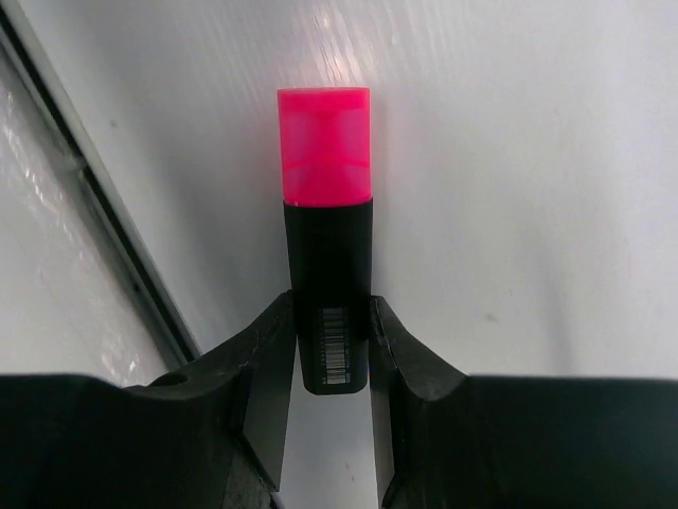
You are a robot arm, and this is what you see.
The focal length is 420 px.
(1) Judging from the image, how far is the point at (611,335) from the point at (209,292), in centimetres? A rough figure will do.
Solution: 16 centimeters
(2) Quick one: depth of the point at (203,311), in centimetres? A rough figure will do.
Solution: 15 centimeters
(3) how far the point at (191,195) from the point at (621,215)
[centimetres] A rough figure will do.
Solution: 16 centimeters
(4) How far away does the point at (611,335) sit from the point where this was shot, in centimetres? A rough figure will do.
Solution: 17 centimeters
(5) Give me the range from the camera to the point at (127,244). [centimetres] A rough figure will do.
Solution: 14 centimeters
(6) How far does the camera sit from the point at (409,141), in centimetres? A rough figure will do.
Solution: 14 centimeters
